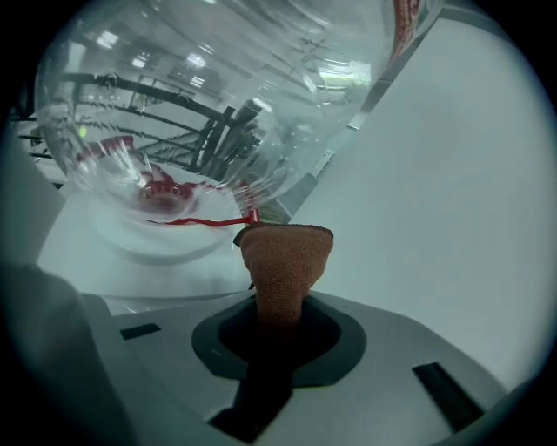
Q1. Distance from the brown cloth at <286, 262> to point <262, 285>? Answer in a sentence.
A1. The Euclidean distance from point <262, 285> to the brown cloth at <286, 262> measures 2.2cm.

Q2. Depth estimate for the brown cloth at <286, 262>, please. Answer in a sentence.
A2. Looking through the camera, the brown cloth at <286, 262> is about 8.2cm away.

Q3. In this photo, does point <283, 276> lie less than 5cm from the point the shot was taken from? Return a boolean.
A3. false

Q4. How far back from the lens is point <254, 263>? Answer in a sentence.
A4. Relative to the camera, point <254, 263> sits at a depth of 8.5cm.

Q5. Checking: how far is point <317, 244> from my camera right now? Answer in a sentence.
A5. The estimated depth of point <317, 244> from the camera is 9.0cm.

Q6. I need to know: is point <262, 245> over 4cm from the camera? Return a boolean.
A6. true

